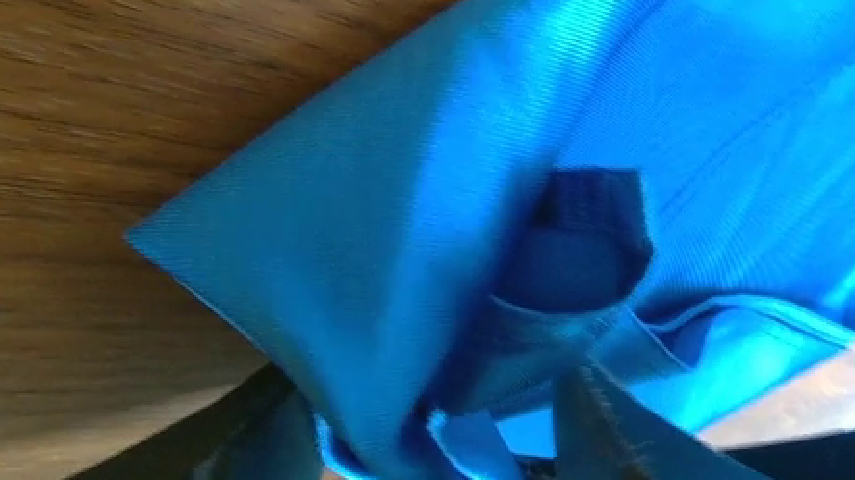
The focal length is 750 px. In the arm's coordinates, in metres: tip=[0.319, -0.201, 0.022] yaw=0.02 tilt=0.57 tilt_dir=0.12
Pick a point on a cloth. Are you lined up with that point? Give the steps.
Cloth: pixel (653, 159)
Where the gripper would land: (439, 355)
Error right in the image ~ 0.062 m
Error up in the image ~ 0.015 m
Image right, in the arm's axes = (cos(yaw), sin(yaw)) = (cos(0.02), sin(0.02)) = (1.000, 0.020)
Image up, in the arm's axes = (-sin(yaw), cos(yaw)) = (-0.020, 1.000)
Move = error right * image right + error up * image up = 0.062 * (1.000, 0.020) + 0.015 * (-0.020, 1.000) = (0.062, 0.016) m
Target = tip + move = (0.319, -0.201) + (0.062, 0.016) = (0.381, -0.185) m
Distance to move = sqrt(0.062**2 + 0.016**2) = 0.064 m
Lined up (within 0.02 m)? 0.064 >= 0.02, so no
